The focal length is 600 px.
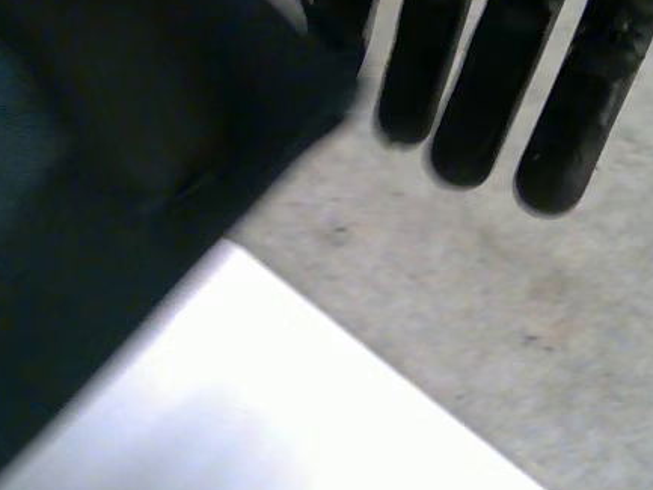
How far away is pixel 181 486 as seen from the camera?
333 mm

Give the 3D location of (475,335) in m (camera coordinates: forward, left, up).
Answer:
(0.549, -0.139, -0.083)

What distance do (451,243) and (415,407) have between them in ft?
0.50

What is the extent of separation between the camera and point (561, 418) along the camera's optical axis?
0.54 meters

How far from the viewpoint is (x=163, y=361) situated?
402mm

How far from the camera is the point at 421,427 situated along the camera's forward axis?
0.52m

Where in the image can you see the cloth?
(67, 150)

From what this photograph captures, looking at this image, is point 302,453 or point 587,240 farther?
point 587,240

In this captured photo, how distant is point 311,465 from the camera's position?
15.81 inches

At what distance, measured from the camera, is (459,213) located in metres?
0.53

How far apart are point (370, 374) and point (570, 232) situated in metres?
0.22

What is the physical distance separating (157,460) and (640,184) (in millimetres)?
414

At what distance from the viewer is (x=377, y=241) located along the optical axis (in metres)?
0.56

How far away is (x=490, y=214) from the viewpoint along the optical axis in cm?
52.0

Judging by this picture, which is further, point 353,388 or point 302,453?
point 353,388

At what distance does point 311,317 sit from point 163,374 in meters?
0.20

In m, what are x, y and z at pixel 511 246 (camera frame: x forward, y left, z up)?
(0.521, -0.165, -0.001)
